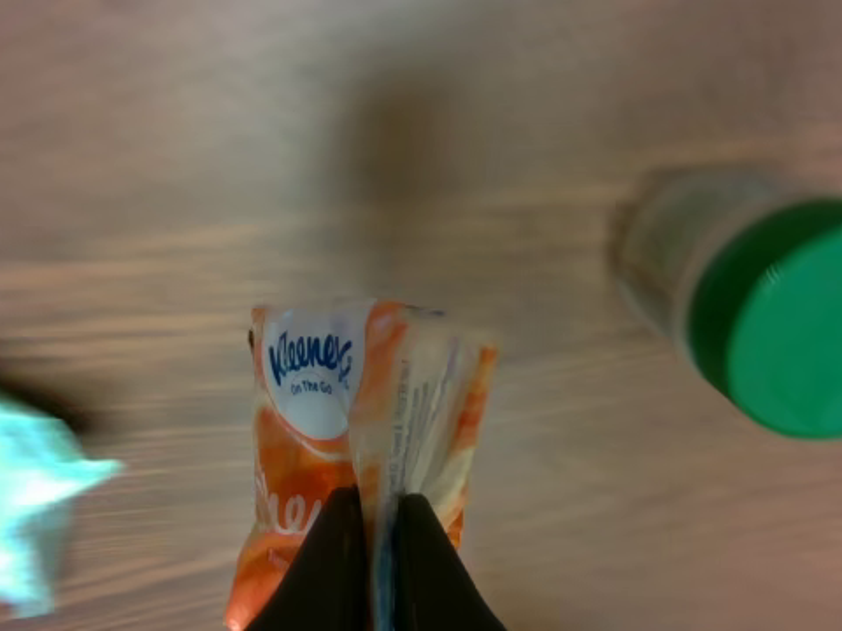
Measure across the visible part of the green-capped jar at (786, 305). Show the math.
Actual span ≈ 6.5 cm
Opposite edges: (755, 420), (817, 193)
Apparent span = √((817 − 755)² + (420 − 193)²) = 235 px
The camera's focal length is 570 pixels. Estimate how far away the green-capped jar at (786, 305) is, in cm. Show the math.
Distance = focal length × actual span / apparent span = 570 × 6.5 / 235 = 15.8 cm
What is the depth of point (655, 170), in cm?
21.5
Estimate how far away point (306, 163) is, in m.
0.212
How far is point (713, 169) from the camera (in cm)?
21.6
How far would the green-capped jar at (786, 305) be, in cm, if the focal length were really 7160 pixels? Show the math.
Distance = focal length × actual span / apparent span = 7160 × 6.5 / 235 = 198.0 cm
